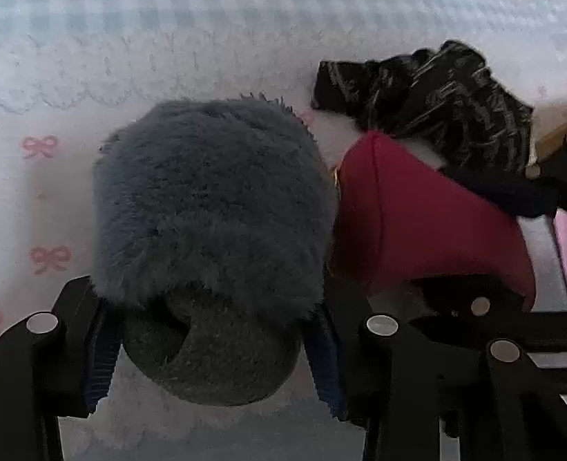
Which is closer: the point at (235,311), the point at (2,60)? The point at (235,311)
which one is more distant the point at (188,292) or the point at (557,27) The point at (557,27)
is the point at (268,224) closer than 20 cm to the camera Yes
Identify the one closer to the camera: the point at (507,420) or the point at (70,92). The point at (507,420)
